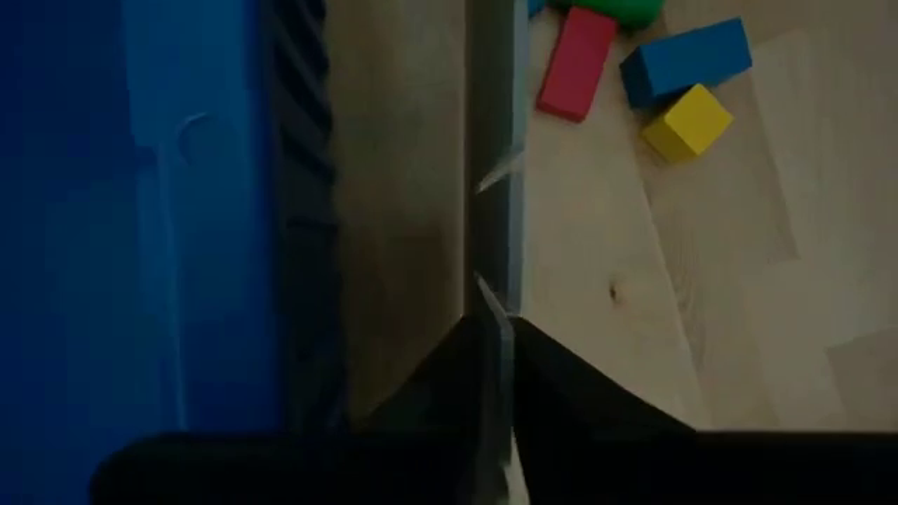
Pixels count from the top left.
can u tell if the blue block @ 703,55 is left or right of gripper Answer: right
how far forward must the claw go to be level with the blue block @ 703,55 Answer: around 19.3 cm
